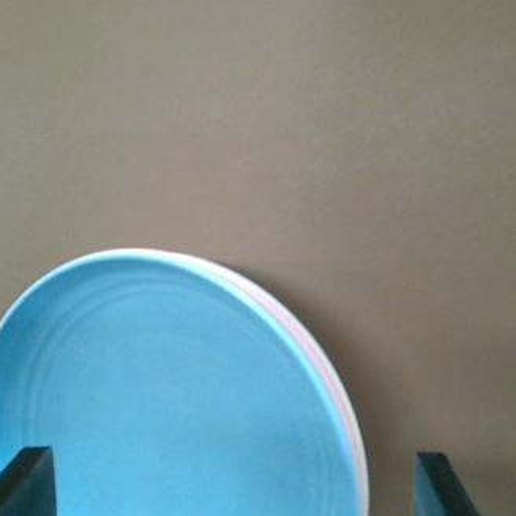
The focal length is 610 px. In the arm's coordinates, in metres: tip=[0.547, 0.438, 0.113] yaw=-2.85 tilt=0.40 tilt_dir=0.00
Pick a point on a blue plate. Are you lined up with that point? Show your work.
Blue plate: at (210, 474)
Where the gripper would land: (334, 390)
Gap right in the picture ≈ -0.067 m
Gap up in the picture ≈ -0.049 m
Picture right, in the arm's axes = (cos(yaw), sin(yaw)) = (cos(-2.85), sin(-2.85)) = (-0.958, -0.287)
Picture up, in the arm's axes = (-sin(yaw), cos(yaw)) = (0.287, -0.958)
Move = gap right × picture right + gap up × picture up = -0.067 × (-0.958, -0.287) + (-0.049) × (0.287, -0.958) = (0.050, 0.066) m
Goal = tip + move = (0.547, 0.438) + (0.050, 0.066) = (0.597, 0.504) m
Length of the move = √(0.050² + 0.066²) = 0.083 m
Lined up (within 0.02 m)? 0.083 ≥ 0.02, so no
